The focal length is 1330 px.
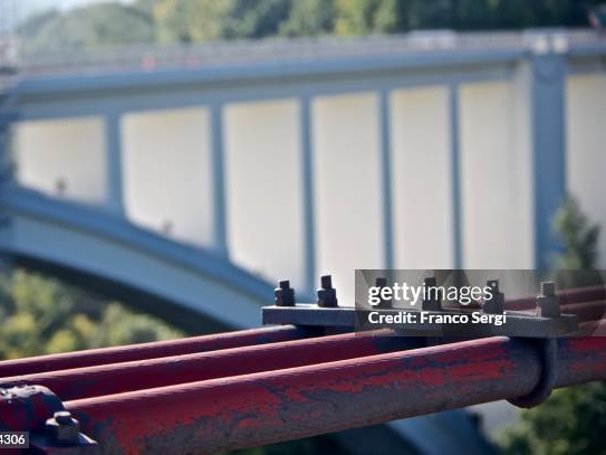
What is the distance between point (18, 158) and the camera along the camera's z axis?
56.5ft

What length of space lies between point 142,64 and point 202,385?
15996mm

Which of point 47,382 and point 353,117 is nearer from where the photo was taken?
point 47,382

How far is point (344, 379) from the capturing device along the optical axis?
2.58 metres

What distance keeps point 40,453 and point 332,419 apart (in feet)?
2.10

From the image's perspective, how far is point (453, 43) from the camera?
942 inches

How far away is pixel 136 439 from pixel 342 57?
18.3 m

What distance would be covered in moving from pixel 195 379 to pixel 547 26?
115 ft

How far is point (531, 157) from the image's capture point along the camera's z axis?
24.4m

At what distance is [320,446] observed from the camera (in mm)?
23237

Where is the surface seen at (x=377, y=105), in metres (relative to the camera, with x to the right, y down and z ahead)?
(1.17, -1.91, 20.88)

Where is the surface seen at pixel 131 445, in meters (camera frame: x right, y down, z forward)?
(-0.30, 0.37, 2.29)

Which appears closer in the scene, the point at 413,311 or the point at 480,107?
the point at 413,311

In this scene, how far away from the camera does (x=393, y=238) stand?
70.2 ft

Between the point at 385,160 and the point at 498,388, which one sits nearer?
the point at 498,388

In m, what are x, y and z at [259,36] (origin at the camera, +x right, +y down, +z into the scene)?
(-1.16, -5.10, 35.56)

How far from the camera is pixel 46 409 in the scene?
225 cm

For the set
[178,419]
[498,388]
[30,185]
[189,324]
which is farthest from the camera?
[189,324]

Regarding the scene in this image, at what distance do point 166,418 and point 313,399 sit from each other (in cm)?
33

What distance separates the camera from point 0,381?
2.44 meters

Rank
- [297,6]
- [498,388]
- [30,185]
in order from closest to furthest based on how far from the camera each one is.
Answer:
[498,388], [30,185], [297,6]

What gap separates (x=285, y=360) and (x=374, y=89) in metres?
18.3

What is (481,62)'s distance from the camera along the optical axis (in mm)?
23273
